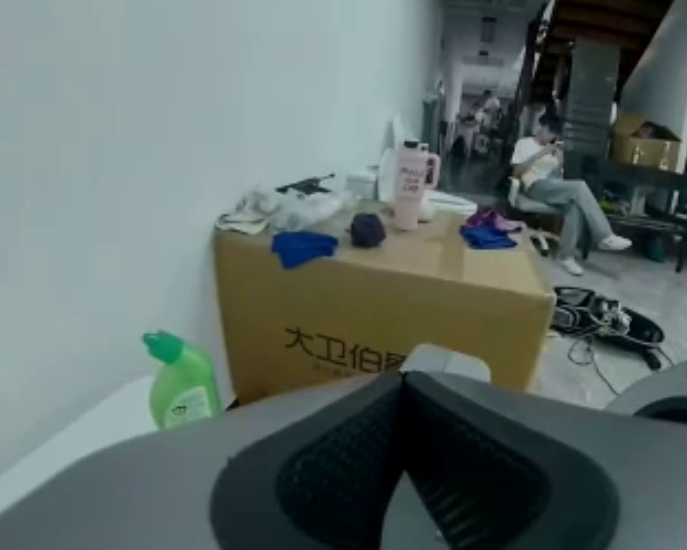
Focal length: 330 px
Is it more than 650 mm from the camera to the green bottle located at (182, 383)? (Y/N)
N
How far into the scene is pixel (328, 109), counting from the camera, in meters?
1.188 m
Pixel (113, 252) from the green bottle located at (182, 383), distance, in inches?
13.6 in
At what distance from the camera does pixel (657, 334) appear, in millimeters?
1174 mm
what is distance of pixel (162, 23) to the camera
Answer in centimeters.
49.0 cm
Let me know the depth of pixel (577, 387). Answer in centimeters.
113.8 cm
